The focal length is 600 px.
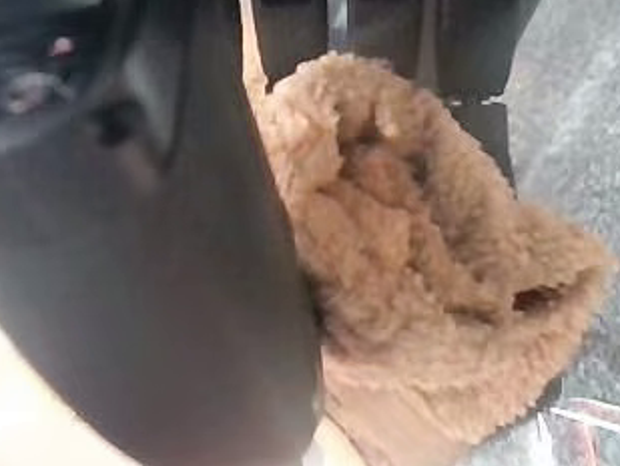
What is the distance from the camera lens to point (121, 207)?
0.218 ft

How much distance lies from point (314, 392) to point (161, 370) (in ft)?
0.086

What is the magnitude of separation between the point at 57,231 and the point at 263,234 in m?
0.028

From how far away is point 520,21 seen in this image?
4.04 inches

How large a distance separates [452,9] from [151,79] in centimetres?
6.0

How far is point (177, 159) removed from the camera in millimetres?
67

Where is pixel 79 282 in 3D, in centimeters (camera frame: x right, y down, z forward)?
(-2.6, 0.5, 7.1)

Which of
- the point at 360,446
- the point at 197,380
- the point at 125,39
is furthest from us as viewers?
the point at 360,446

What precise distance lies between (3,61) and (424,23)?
0.225 ft

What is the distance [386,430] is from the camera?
0.145m

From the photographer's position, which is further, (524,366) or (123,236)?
(524,366)

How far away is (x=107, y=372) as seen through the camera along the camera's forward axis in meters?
0.080

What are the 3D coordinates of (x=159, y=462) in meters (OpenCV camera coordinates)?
(-0.022, 0.033, 0.094)

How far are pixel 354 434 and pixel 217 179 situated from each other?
0.319 ft

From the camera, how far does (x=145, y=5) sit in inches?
2.32

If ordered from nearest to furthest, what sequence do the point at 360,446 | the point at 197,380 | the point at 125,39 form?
1. the point at 125,39
2. the point at 197,380
3. the point at 360,446

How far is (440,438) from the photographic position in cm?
13.6

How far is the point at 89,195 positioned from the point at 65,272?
1.1 cm

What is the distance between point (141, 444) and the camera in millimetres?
91

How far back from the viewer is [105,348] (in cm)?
7.8

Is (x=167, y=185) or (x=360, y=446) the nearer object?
(x=167, y=185)

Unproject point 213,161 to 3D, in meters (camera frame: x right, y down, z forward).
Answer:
(-0.012, -0.009, 0.072)
